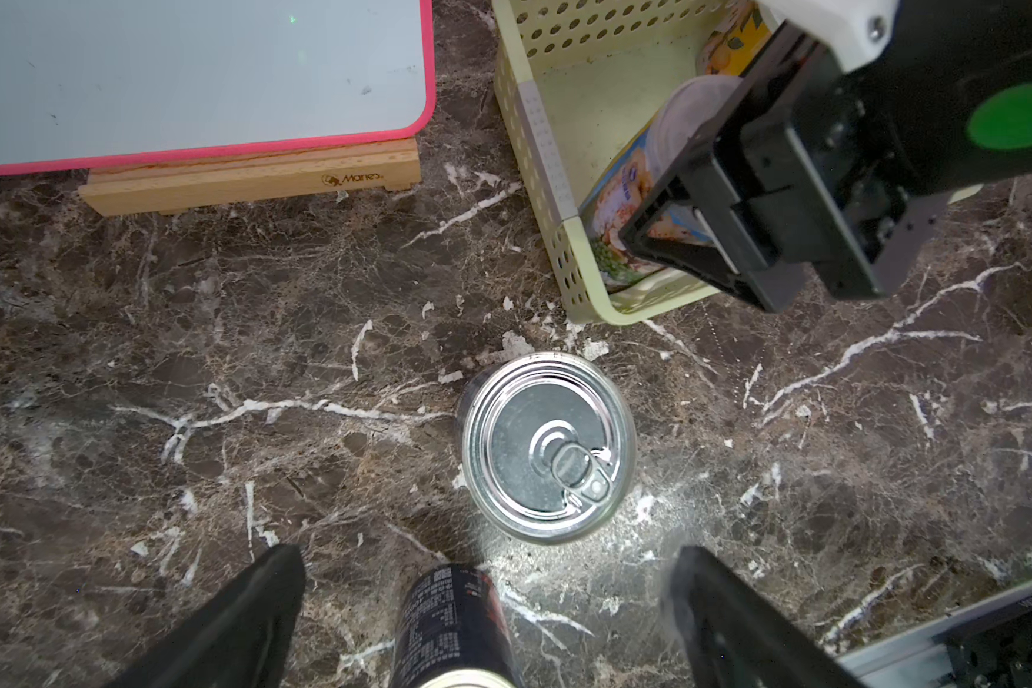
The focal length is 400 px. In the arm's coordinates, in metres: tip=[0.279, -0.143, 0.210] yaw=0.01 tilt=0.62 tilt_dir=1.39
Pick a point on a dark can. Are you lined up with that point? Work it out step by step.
Dark can: pixel (450, 641)
Going straight down, the gripper lands at: (462, 486)
Offset right in the picture ≈ -0.003 m
Offset up in the picture ≈ -0.075 m
Picture right, in the arm's axes = (cos(yaw), sin(yaw)) = (cos(0.01), sin(0.01)) = (1.000, 0.010)
Picture up, in the arm's axes = (-sin(yaw), cos(yaw)) = (-0.010, 1.000)
Move = offset right × picture right + offset up × picture up = -0.003 × (1.000, 0.010) + (-0.075) × (-0.010, 1.000) = (-0.002, -0.075) m
New position = tip + move = (0.279, -0.143) + (-0.002, -0.075) = (0.277, -0.218) m
Distance to move = √((-0.002)² + (-0.075)²) = 0.075 m
Lined up (within 0.02 m)? 0.075 ≥ 0.02, so no
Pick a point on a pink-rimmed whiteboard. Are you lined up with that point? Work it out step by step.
Pink-rimmed whiteboard: pixel (78, 79)
Going straight down, the gripper lands at: (462, 486)
Offset right in the picture ≈ -0.184 m
Offset up in the picture ≈ 0.180 m
Picture right, in the arm's axes = (cos(yaw), sin(yaw)) = (cos(0.01), sin(0.01)) = (1.000, 0.010)
Picture up, in the arm's axes = (-sin(yaw), cos(yaw)) = (-0.010, 1.000)
Move = offset right × picture right + offset up × picture up = -0.184 × (1.000, 0.010) + 0.180 × (-0.010, 1.000) = (-0.186, 0.178) m
New position = tip + move = (0.279, -0.143) + (-0.186, 0.178) = (0.093, 0.035) m
Distance to move = √((-0.186)² + 0.178²) = 0.257 m
Lined up (within 0.02 m)? 0.257 ≥ 0.02, so no
